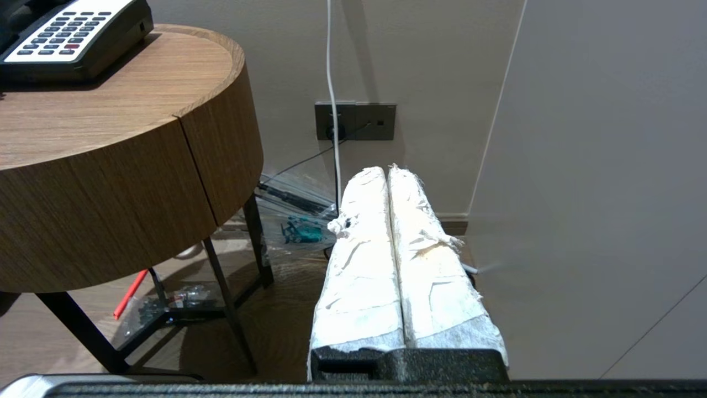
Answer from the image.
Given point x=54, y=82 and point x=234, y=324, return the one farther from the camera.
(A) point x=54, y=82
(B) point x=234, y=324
B
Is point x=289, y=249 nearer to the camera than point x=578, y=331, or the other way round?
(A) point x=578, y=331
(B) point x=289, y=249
A
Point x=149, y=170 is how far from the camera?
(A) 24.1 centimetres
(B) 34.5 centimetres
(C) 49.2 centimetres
B
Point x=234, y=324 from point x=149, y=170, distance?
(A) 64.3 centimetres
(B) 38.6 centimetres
B
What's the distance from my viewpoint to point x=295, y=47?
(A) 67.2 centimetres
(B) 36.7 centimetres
A
